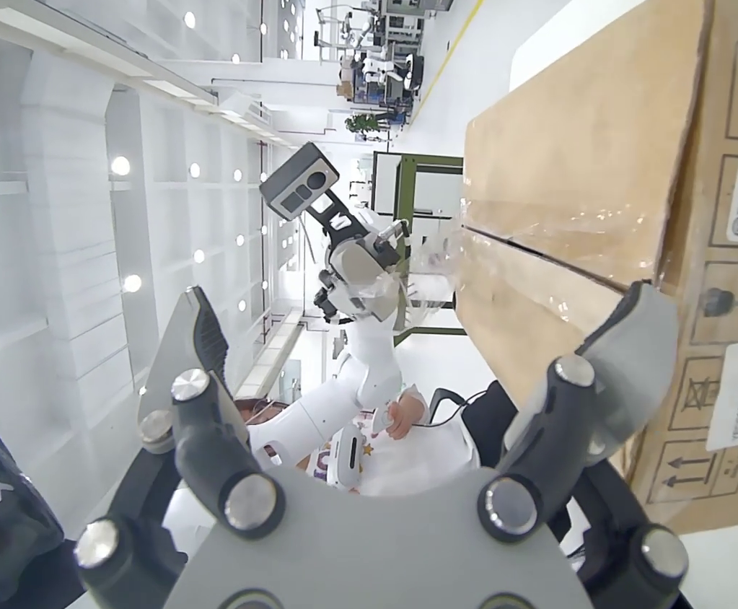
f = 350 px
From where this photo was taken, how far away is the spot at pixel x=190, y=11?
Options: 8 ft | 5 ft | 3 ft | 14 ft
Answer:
14 ft
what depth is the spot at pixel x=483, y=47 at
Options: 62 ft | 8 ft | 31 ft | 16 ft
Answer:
8 ft
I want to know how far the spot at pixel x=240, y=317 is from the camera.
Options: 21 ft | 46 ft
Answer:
21 ft
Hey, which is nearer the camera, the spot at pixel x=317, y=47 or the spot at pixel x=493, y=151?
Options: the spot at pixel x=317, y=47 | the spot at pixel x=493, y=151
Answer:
the spot at pixel x=493, y=151
